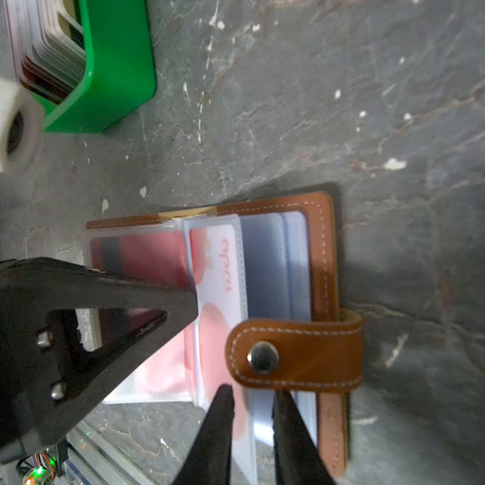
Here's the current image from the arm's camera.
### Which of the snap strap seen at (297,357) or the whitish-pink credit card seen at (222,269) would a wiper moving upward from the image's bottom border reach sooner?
the snap strap

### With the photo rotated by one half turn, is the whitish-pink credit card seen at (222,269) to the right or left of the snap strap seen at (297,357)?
right

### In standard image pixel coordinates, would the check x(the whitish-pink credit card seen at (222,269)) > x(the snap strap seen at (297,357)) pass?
no

